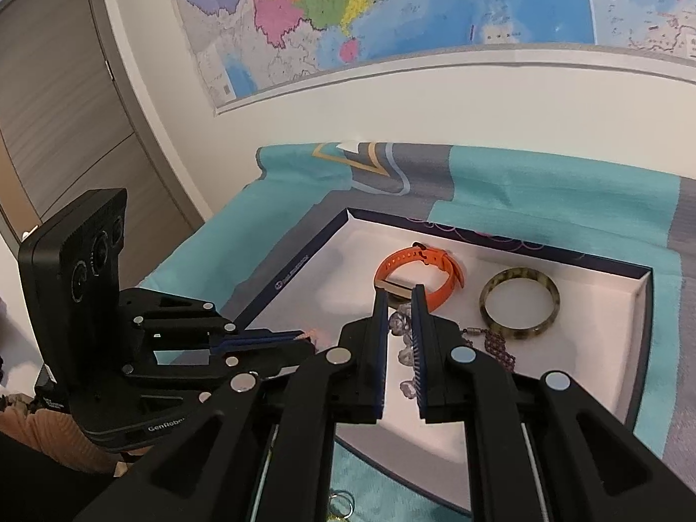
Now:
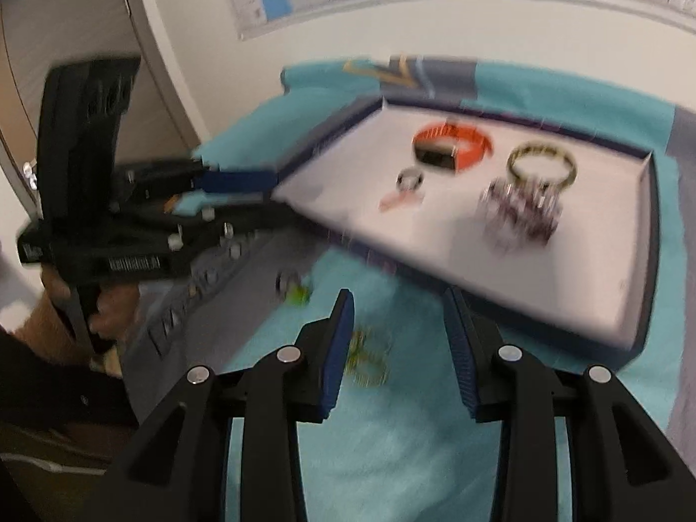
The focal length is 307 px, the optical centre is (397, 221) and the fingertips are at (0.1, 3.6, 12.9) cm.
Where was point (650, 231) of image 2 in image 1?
[637, 369]
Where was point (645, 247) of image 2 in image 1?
[628, 391]
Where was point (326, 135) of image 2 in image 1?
[289, 266]
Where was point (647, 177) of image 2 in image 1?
[643, 296]
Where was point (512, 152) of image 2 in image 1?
[486, 286]
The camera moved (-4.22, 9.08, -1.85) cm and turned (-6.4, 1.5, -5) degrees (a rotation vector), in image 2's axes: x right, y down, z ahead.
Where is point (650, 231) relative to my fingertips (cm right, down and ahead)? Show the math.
Same point in image 1: (637, 369)
Lens distortion: too large to triangulate
Depth ≈ 15.4 cm
Right of the camera ≈ 17.0 cm
Down from the camera ≈ 0.7 cm
Offset = (right, down, depth) - fingertips = (17.0, 0.7, 15.4) - (0.1, 3.6, 12.9) = (16.9, -2.9, 2.5) cm
Between the fingers? no
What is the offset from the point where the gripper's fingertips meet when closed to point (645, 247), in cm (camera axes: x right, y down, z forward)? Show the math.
Same point in image 1: (628, 391)
Lens distortion: too large to triangulate
Depth ≈ 15.4 cm
Right of the camera ≈ 16.5 cm
Down from the camera ≈ 1.7 cm
Offset = (right, down, depth) - fingertips = (16.5, 1.7, 15.4) - (0.1, 3.6, 12.9) = (16.4, -1.9, 2.5) cm
Between the fingers? no
